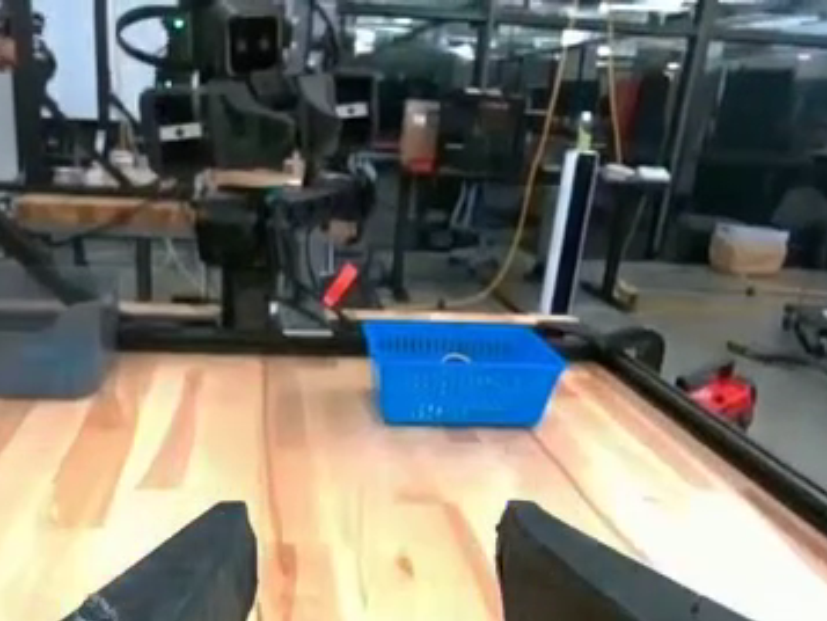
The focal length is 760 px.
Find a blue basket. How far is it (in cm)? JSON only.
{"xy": [466, 374], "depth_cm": 58.1}
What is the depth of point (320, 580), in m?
0.403
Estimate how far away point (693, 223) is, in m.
4.997
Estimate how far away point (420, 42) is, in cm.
405.8
